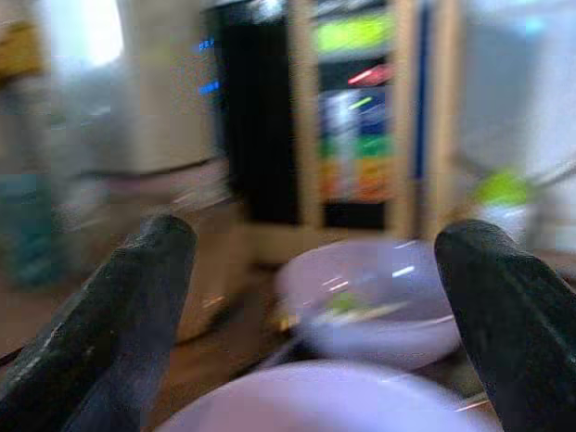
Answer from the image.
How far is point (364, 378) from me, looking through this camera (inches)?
about 7.0 in
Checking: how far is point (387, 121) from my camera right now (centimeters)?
about 32.3 cm
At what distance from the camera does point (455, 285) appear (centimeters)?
about 8.7 cm
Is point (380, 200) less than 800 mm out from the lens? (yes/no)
yes
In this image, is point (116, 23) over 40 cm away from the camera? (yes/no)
no
